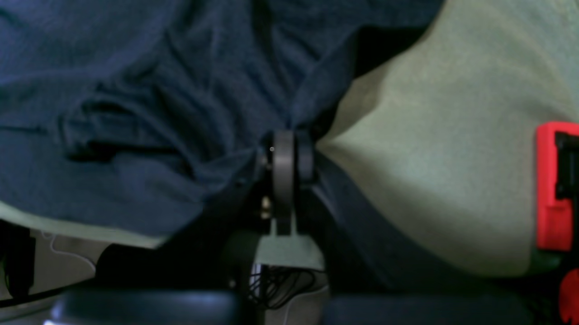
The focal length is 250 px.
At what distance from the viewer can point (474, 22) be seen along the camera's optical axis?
11.9cm

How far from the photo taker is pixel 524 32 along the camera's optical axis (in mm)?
116

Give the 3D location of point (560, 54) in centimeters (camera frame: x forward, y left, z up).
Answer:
(11.3, -12.6, 5.1)

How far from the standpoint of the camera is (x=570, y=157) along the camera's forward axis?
99 millimetres

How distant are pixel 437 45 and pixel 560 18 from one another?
5.7cm

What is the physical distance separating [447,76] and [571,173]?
0.208ft

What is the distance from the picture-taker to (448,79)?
119 millimetres

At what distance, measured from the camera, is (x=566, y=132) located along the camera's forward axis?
0.101 metres

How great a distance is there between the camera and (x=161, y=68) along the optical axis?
0.448ft

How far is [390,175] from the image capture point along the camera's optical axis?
0.378ft

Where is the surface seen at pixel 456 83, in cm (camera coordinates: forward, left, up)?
(11.8, -8.0, 3.8)

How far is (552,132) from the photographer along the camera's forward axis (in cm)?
10.3

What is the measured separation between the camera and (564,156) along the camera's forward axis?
101 millimetres

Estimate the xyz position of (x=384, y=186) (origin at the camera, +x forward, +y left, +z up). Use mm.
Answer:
(115, -44, -11)
